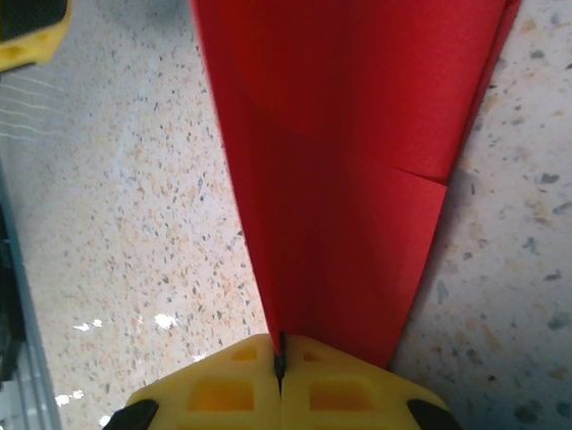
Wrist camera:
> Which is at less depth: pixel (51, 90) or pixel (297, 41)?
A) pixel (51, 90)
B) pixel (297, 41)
B
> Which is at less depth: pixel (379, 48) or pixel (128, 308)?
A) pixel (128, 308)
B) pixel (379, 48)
B
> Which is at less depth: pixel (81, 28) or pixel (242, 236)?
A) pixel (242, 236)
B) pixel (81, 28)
A
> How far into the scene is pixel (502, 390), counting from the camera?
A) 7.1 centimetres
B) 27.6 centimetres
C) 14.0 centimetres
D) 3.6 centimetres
A
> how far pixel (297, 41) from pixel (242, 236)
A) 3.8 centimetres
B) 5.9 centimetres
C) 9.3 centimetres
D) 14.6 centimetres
B
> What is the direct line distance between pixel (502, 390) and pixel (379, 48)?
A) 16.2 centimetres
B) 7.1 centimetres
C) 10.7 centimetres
B
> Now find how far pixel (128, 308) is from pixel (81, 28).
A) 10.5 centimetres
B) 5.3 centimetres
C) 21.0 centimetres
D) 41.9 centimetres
C
